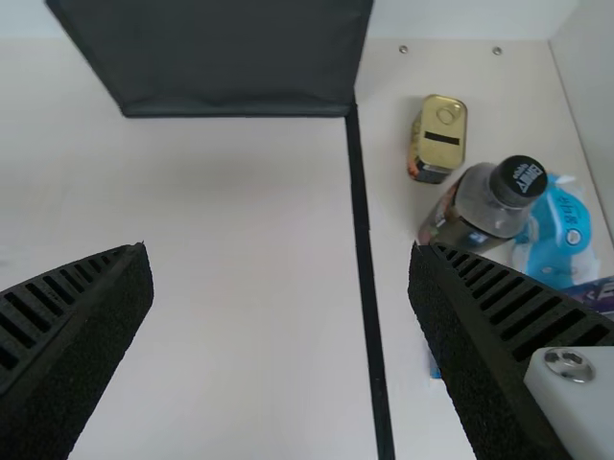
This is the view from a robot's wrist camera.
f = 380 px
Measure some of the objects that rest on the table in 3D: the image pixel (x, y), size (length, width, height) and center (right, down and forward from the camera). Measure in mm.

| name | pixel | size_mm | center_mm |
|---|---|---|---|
| gold tin can | [437, 146] | [106, 62, 48] | [159, -108, 472] |

